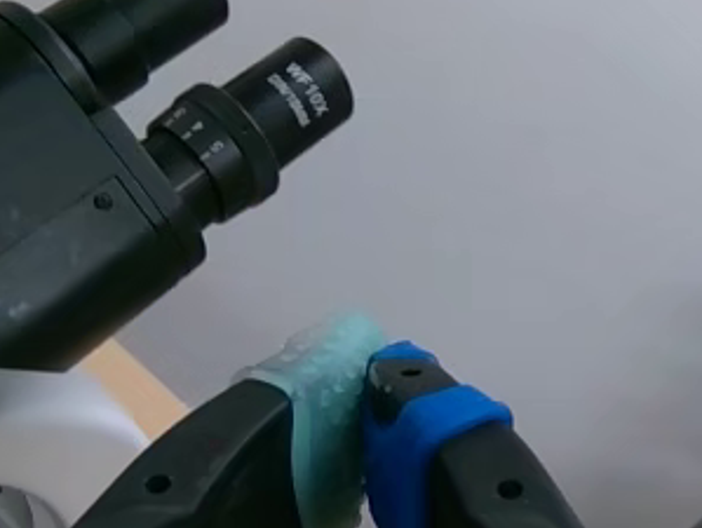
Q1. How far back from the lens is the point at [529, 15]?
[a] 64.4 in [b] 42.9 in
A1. b

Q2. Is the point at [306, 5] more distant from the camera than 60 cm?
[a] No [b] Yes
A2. b

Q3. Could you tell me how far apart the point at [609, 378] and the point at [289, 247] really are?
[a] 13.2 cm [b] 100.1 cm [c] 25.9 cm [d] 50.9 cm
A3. d

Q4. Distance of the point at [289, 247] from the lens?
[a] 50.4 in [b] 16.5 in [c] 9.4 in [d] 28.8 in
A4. a

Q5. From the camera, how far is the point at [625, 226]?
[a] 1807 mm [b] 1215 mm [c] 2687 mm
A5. b

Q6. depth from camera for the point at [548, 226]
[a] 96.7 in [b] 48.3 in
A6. b

